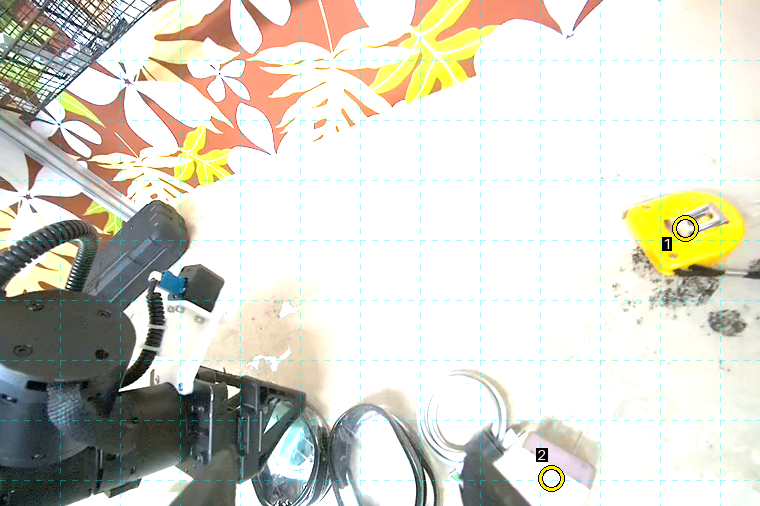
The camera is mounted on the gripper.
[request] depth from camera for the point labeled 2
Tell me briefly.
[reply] About 21.2 centimeters from the camera.
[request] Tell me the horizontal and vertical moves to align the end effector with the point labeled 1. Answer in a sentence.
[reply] I'd say 25.2 centimeters to the right and 1.6 centimeters up.
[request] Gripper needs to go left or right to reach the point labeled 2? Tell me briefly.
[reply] Right for the point labeled 2.
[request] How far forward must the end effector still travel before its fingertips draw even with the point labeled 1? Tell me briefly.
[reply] Around 17.4 centimeters to go.
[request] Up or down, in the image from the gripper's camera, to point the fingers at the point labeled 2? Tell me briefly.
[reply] Down, in its own frame.
